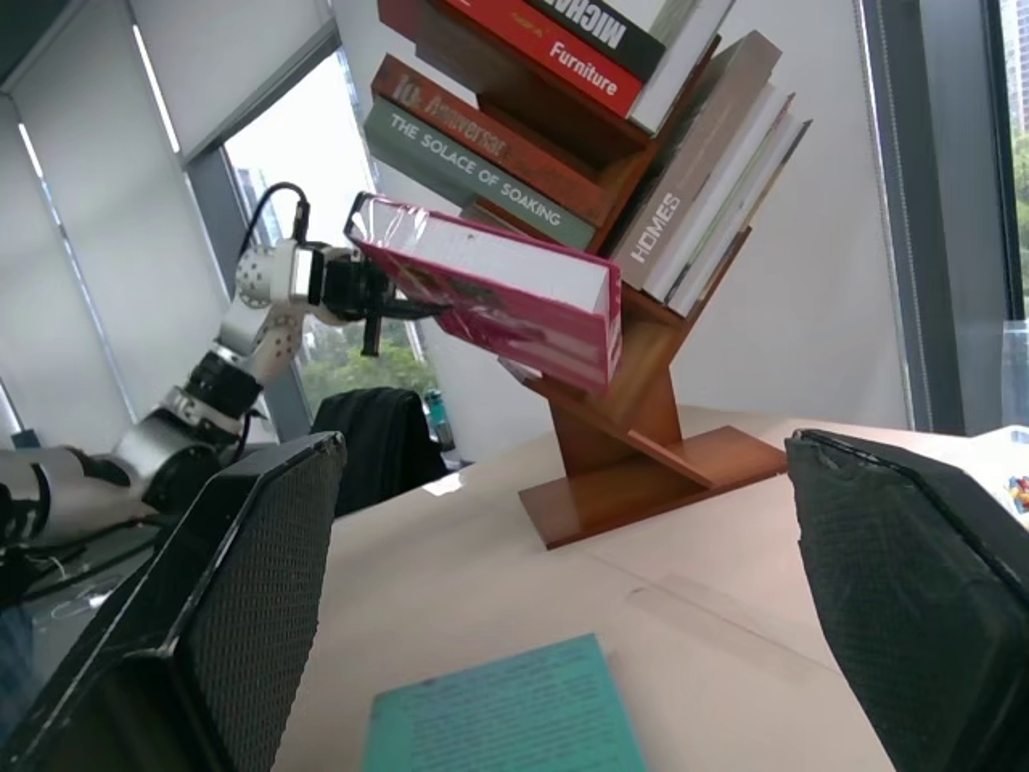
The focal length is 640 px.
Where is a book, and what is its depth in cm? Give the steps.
Position in the image: (405, 143)
Endpoints: (367, 120), (583, 247)
Size in the image = sqrt((583 - 367)^2 + (247 - 120)^2) = 251 px
Physical size ≈ 20.0 cm
Depth = focal length * physical size / size in the image = 640 * 20.0 / 251 = 51.0 cm
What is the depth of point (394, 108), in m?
0.48
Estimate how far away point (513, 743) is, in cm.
34.1
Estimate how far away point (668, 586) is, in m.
0.47
